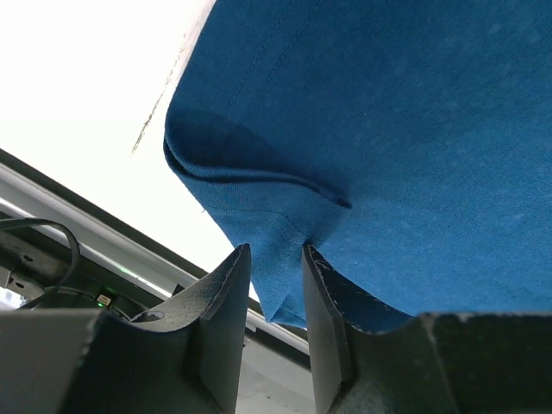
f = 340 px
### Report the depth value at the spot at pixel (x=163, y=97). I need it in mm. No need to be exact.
That's 125 millimetres.

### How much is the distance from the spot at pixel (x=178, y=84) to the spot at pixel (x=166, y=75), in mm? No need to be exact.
About 6 millimetres apart.

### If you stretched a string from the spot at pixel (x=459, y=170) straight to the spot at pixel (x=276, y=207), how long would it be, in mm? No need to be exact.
70 millimetres or so.

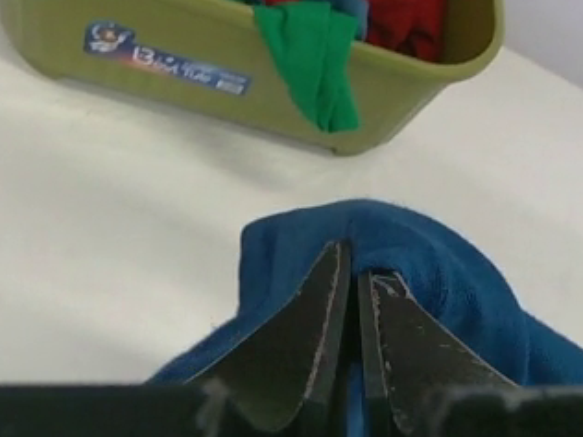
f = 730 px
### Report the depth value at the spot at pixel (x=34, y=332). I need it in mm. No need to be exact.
That's 506 millimetres.

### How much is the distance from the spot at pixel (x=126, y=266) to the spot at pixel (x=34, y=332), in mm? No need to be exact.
About 77 millimetres apart.

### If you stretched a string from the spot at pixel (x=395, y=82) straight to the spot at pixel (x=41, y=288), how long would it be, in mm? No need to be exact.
286 millimetres or so.

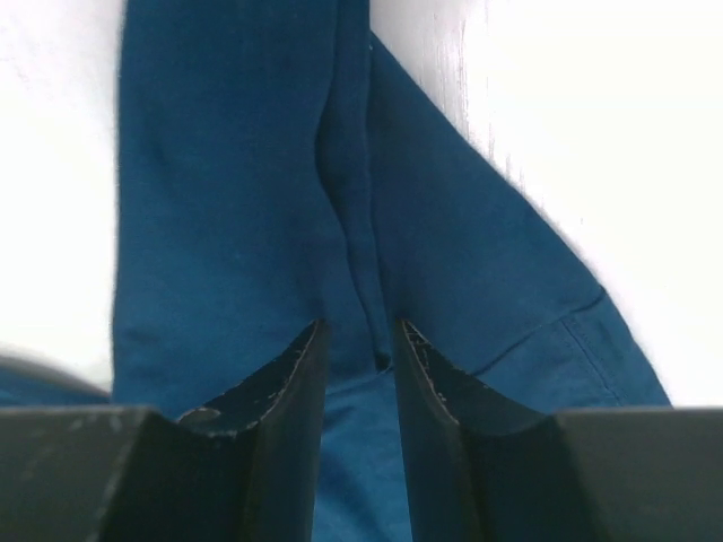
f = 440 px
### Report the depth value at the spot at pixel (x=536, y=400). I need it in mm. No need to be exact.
That's 169 millimetres.

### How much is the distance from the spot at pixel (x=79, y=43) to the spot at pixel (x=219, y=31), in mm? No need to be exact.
About 41 millimetres apart.

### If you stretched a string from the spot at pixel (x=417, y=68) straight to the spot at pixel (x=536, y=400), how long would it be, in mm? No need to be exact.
127 millimetres or so.

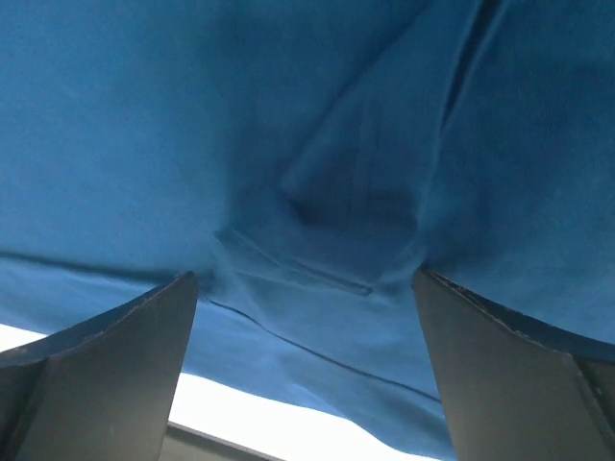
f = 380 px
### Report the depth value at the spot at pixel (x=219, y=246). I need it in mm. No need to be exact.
That's 163 millimetres.

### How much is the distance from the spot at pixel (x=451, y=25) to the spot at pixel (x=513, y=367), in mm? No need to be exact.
About 83 millimetres apart.

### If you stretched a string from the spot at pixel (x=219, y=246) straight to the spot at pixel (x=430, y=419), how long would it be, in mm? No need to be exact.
141 millimetres or so.

